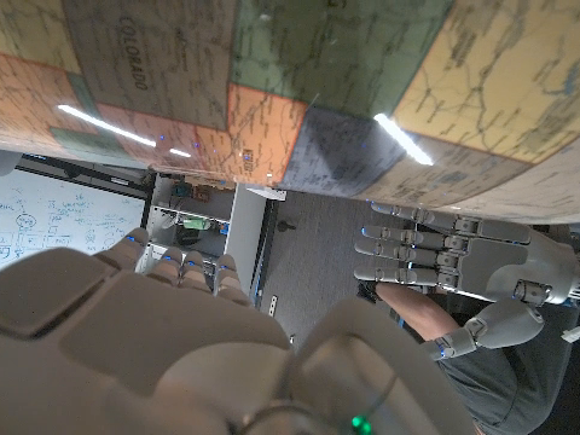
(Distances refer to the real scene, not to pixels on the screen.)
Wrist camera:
The distance from the spot at (134,58) to the spot at (529,40) is 12.5 centimetres.
Measured in 3D, the distance from the spot at (54,87) to the spot at (438,282) is 38.8 centimetres.
The z-distance from the camera to the spot at (529,40) is 8.7 centimetres.
The estimated depth of the spot at (438,282) from the camera is 34.7 centimetres.
The photo places the spot at (286,270) at a depth of 209.9 centimetres.
